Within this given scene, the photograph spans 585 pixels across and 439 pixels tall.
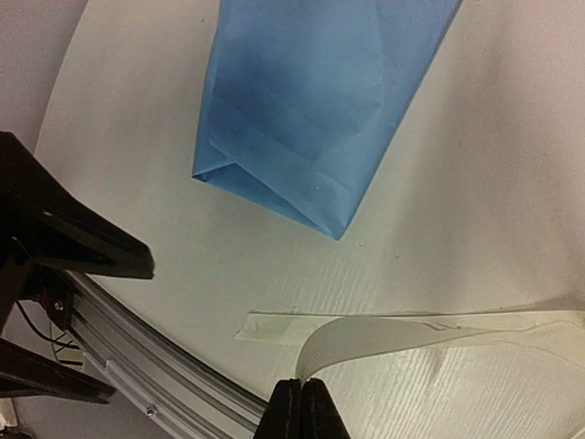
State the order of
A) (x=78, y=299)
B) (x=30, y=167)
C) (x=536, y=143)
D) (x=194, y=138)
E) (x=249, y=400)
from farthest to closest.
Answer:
1. (x=78, y=299)
2. (x=194, y=138)
3. (x=249, y=400)
4. (x=536, y=143)
5. (x=30, y=167)

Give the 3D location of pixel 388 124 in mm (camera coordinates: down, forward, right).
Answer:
(-64, 232, 65)

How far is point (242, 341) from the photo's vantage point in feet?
0.98

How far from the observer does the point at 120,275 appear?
0.13 metres

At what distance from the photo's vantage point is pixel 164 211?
0.35 meters

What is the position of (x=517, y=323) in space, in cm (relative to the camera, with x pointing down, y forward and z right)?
(7.2, 20.5, 15.3)

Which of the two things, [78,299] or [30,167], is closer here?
[30,167]

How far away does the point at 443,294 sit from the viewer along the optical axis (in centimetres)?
23.0

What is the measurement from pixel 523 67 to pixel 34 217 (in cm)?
30.4

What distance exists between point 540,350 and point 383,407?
123 mm

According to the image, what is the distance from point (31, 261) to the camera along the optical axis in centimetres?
14.0

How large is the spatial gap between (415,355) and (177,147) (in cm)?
28.8

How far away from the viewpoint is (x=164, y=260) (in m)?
0.35

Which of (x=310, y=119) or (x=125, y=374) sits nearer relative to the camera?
(x=310, y=119)

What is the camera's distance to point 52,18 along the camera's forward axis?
0.46 meters

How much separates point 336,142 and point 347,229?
6.5 cm

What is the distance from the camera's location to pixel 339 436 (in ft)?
0.22

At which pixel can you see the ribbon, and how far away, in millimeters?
(442, 330), 228 millimeters
